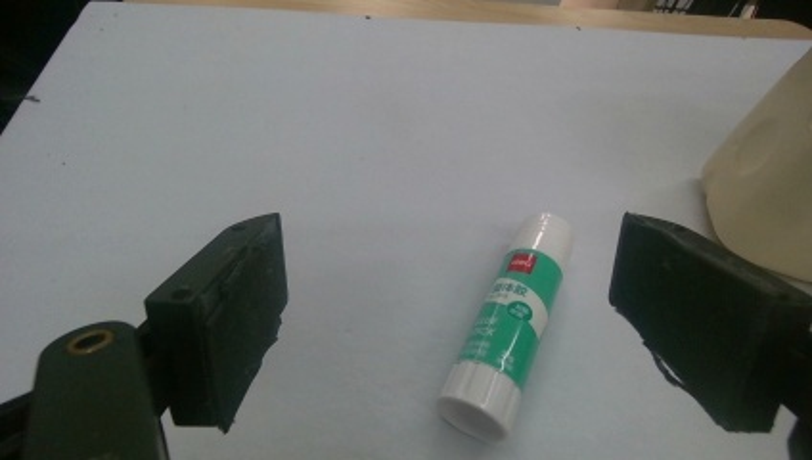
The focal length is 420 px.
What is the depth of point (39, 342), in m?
0.143
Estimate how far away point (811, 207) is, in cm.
17.8
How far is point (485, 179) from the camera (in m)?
0.232
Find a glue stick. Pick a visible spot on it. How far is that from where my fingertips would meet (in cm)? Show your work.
Where the fingertips would meet: pixel (443, 253), depth ≈ 11.2 cm
Glue stick: pixel (477, 403), depth ≈ 12.7 cm
Forward = object depth - fingertip depth = 12.7 - 11.2 = 1.5 cm
Right of the fingertips ≈ 1.2 cm
Down from the fingertips ≈ 4.7 cm
Total distance = √(forward² + right² + down²) = √(1.5² + 1.2² + 4.7²) = 5.1 cm
